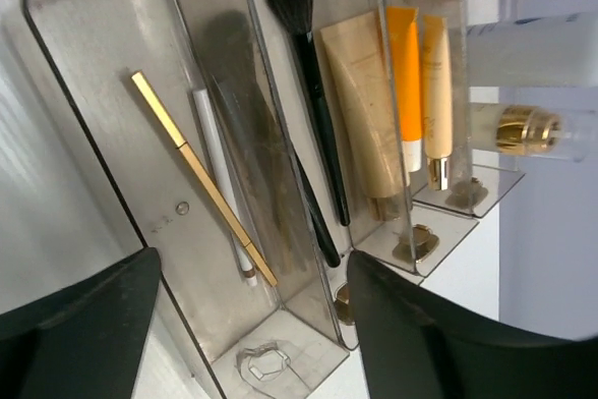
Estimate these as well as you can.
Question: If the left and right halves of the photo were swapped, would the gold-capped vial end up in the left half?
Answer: yes

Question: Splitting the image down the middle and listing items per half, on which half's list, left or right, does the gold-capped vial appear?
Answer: right

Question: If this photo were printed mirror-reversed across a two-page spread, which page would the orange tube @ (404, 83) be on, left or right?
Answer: left

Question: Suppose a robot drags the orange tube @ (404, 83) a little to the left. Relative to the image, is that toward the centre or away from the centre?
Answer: toward the centre

